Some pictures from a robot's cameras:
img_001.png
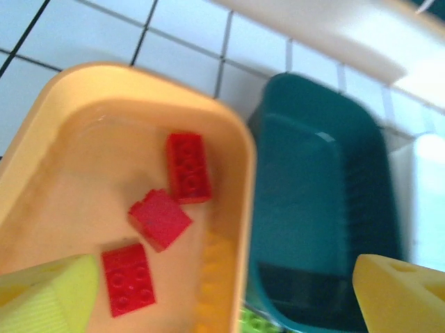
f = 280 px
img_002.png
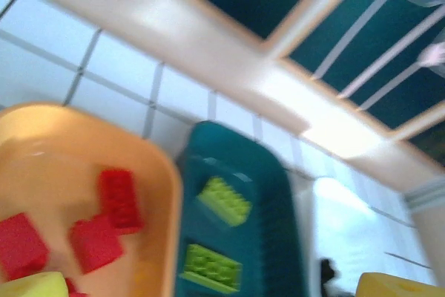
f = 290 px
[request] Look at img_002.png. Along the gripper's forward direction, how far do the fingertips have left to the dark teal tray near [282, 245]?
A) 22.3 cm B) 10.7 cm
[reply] A)
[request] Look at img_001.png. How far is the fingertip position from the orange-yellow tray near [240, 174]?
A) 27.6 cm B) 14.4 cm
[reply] B)
